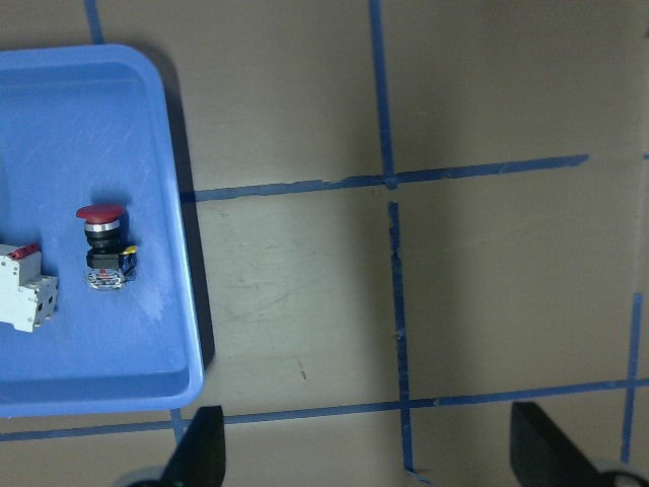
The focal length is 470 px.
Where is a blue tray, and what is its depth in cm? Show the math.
Location: (84, 124)
Endpoints: (85, 47), (102, 411)
Span in pixels = sqrt((102 - 85)**2 + (411 - 47)**2) = 364 px
Real span ~ 31.9 cm
Distance from the camera = focal length * real span / span in pixels = 470 * 31.9 / 364 = 41.2 cm
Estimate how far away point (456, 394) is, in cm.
46.9
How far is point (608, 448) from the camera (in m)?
0.493
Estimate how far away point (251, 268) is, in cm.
42.8
